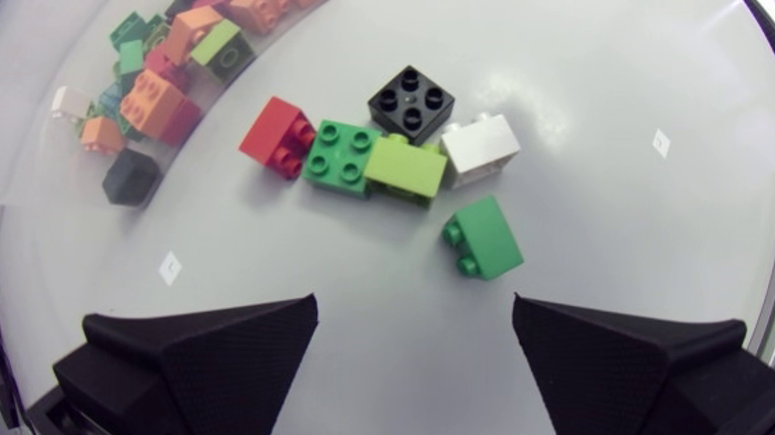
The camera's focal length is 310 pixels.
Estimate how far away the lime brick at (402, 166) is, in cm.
13.2
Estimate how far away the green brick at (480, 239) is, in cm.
13.0
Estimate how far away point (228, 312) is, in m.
0.064
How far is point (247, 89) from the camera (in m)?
0.167
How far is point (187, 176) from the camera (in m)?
0.160
